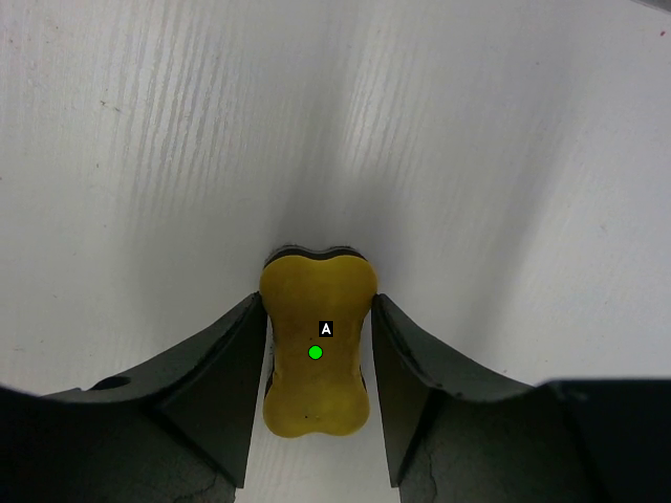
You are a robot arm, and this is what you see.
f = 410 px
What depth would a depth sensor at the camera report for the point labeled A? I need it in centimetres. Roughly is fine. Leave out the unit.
14

